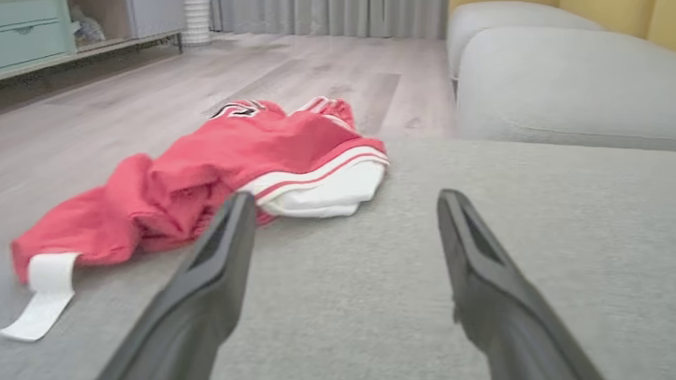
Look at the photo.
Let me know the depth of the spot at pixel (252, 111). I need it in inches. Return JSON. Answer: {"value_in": 15.0}
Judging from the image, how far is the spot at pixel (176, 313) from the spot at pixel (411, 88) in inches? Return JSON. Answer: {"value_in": 88.2}
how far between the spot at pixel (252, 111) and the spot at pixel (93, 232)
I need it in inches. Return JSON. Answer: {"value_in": 6.0}
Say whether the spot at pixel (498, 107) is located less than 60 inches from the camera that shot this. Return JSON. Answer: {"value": true}
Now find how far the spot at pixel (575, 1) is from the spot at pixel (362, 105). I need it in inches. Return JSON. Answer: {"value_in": 51.1}
